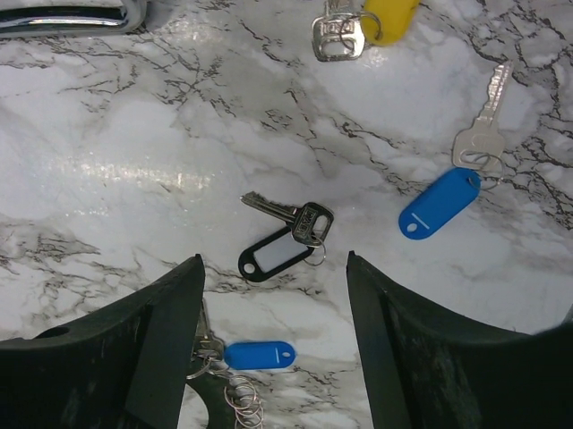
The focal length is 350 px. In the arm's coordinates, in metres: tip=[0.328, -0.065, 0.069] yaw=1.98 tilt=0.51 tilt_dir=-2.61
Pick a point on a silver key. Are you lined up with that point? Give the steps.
Silver key: at (301, 219)
Going straight down, the gripper lands at: (284, 216)
Gap right in the picture ≈ 0.009 m
Gap up in the picture ≈ -0.001 m
Picture right, in the arm's axes = (cos(yaw), sin(yaw)) = (cos(1.98), sin(1.98)) = (-0.398, 0.917)
Picture up, in the arm's axes = (-sin(yaw), cos(yaw)) = (-0.917, -0.398)
Move = gap right × picture right + gap up × picture up = 0.009 × (-0.398, 0.917) + (-0.001) × (-0.917, -0.398) = (-0.003, 0.009) m
New position = tip + move = (0.328, -0.065) + (-0.003, 0.009) = (0.325, -0.056) m
Length of the move = √((-0.003)² + 0.009²) = 0.009 m
Lined up (within 0.02 m)? 0.009 < 0.02, so yes
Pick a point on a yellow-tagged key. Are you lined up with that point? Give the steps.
Yellow-tagged key: at (395, 13)
Going straight down, the gripper lands at: (284, 216)
Gap right in the picture ≈ 0.051 m
Gap up in the picture ≈ 0.100 m
Picture right, in the arm's axes = (cos(yaw), sin(yaw)) = (cos(1.98), sin(1.98)) = (-0.398, 0.917)
Picture up, in the arm's axes = (-sin(yaw), cos(yaw)) = (-0.917, -0.398)
Move = gap right × picture right + gap up × picture up = 0.051 × (-0.398, 0.917) + 0.100 × (-0.917, -0.398) = (-0.112, 0.007) m
New position = tip + move = (0.328, -0.065) + (-0.112, 0.007) = (0.216, -0.058) m
Length of the move = √((-0.112)² + 0.007²) = 0.112 m
Lined up (within 0.02 m)? 0.112 ≥ 0.02, so no
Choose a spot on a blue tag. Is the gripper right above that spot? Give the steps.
Blue tag: at (448, 196)
Going straight down, the gripper lands at: (284, 216)
Gap right in the picture ≈ 0.089 m
Gap up in the picture ≈ 0.014 m
Picture right, in the arm's axes = (cos(yaw), sin(yaw)) = (cos(1.98), sin(1.98)) = (-0.398, 0.917)
Picture up, in the arm's axes = (-sin(yaw), cos(yaw)) = (-0.917, -0.398)
Move = gap right × picture right + gap up × picture up = 0.089 × (-0.398, 0.917) + 0.014 × (-0.917, -0.398) = (-0.048, 0.076) m
New position = tip + move = (0.328, -0.065) + (-0.048, 0.076) = (0.280, 0.011) m
Length of the move = √((-0.048)² + 0.076²) = 0.090 m
Lined up (within 0.02 m)? 0.090 ≥ 0.02, so no
